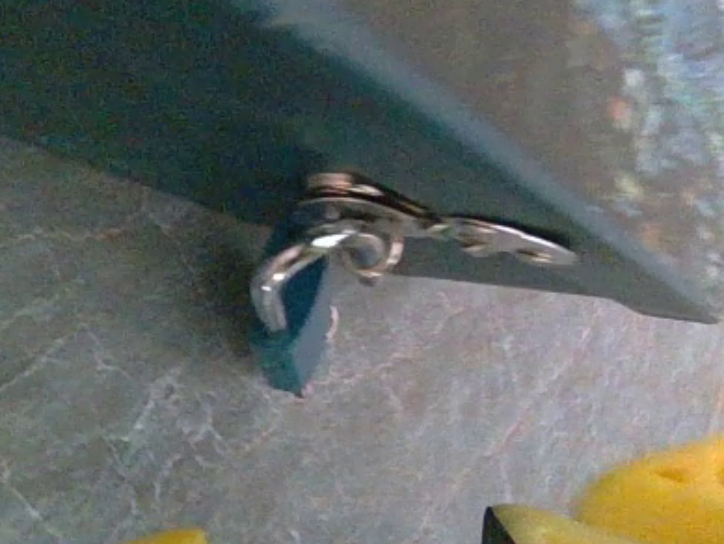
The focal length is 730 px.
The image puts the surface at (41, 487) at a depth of 11.2 cm.
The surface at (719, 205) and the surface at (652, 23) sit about 5.0 cm from each other.
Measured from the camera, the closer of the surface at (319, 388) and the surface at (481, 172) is the surface at (481, 172).
